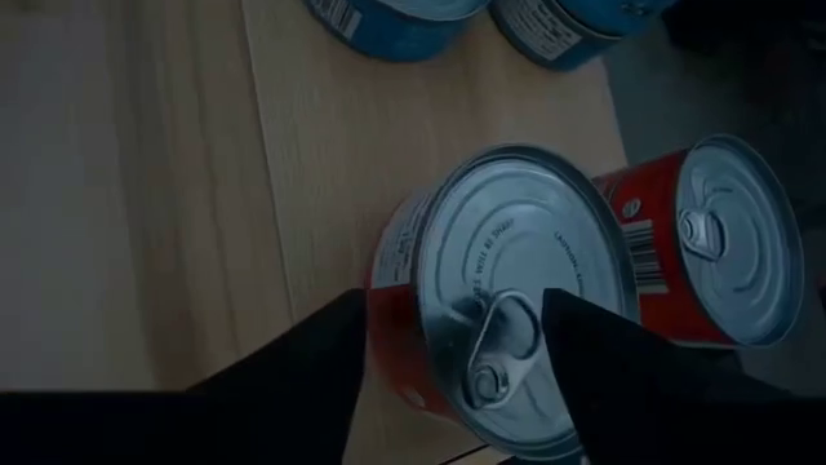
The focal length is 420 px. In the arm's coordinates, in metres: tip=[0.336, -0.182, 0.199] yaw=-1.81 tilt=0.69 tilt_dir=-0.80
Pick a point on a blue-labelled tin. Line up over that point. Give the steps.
Blue-labelled tin: pixel (396, 30)
Where the gripper would land: (451, 304)
Offset right in the image ≈ -0.002 m
Offset up in the image ≈ 0.106 m
Image right, in the arm's axes = (cos(yaw), sin(yaw)) = (cos(-1.81), sin(-1.81)) = (-0.237, -0.972)
Image up, in the arm's axes = (-sin(yaw), cos(yaw)) = (0.972, -0.237)
Move = offset right · image right + offset up · image up = -0.002 · (-0.237, -0.972) + 0.106 · (0.972, -0.237) = (0.104, -0.023) m
Goal = tip + move = (0.336, -0.182) + (0.104, -0.023) = (0.440, -0.205) m
Length of the move = √(0.104² + (-0.023)²) = 0.107 m
Lined up already (within 0.02 m)? 0.107 ≥ 0.02, so no
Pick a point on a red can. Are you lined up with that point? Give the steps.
Red can: pixel (701, 207)
Where the gripper would land: (451, 304)
Offset right in the image ≈ 0.119 m
Offset up in the image ≈ 0.041 m
Image right, in the arm's axes = (cos(yaw), sin(yaw)) = (cos(-1.81), sin(-1.81)) = (-0.237, -0.972)
Image up, in the arm's axes = (-sin(yaw), cos(yaw)) = (0.972, -0.237)
Move = offset right · image right + offset up · image up = 0.119 · (-0.237, -0.972) + 0.041 · (0.972, -0.237) = (0.012, -0.125) m
Goal = tip + move = (0.336, -0.182) + (0.012, -0.125) = (0.348, -0.307) m
Length of the move = √(0.012² + (-0.125)²) = 0.126 m
Lined up (within 0.02 m)? 0.126 ≥ 0.02, so no
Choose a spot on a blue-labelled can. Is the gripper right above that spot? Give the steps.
Blue-labelled can: pixel (560, 31)
Where the gripper would land: (451, 304)
Offset right in the image ≈ 0.080 m
Offset up in the image ≈ 0.131 m
Image right, in the arm's axes = (cos(yaw), sin(yaw)) = (cos(-1.81), sin(-1.81)) = (-0.237, -0.972)
Image up, in the arm's axes = (-sin(yaw), cos(yaw)) = (0.972, -0.237)
Move = offset right · image right + offset up · image up = 0.080 · (-0.237, -0.972) + 0.131 · (0.972, -0.237) = (0.108, -0.109) m
Goal = tip + move = (0.336, -0.182) + (0.108, -0.109) = (0.444, -0.291) m
Length of the move = √(0.108² + (-0.109)²) = 0.153 m
Lined up (within 0.02 m)? 0.153 ≥ 0.02, so no
